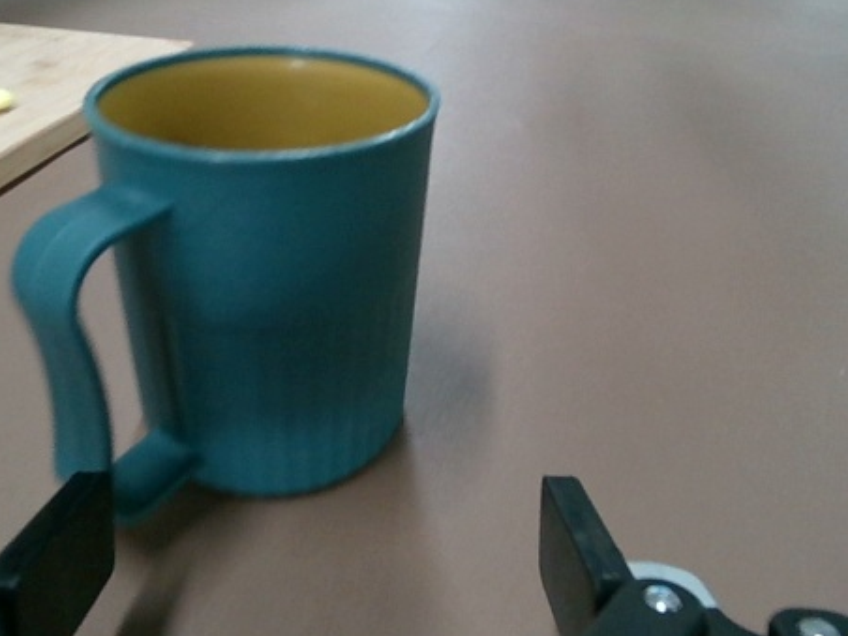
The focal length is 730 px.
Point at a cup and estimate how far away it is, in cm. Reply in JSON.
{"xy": [254, 205], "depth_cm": 14.5}
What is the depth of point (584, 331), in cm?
25.1
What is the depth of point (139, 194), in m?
0.147
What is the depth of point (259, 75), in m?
0.209
